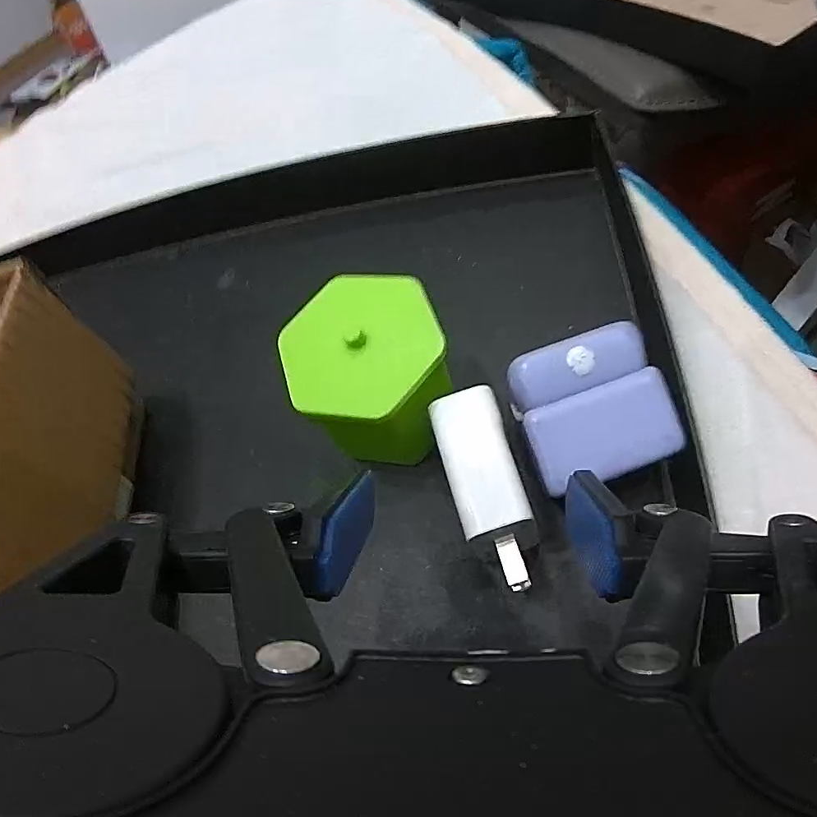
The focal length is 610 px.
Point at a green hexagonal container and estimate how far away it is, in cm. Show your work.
Pixel: (363, 349)
Edges: (286, 382), (444, 360)
Size in pixels = sqrt((444 - 286)**2 + (382 - 360)**2) = 160 px
Real size ~ 5.1 cm
Distance = focal length * real size / size in pixels = 610 * 5.1 / 160 = 19.4 cm
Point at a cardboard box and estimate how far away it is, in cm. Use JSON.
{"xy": [34, 464], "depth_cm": 16.1}
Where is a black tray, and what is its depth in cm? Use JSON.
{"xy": [514, 223], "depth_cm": 27.2}
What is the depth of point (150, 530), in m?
0.08
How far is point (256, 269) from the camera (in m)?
0.28
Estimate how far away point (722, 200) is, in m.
0.51
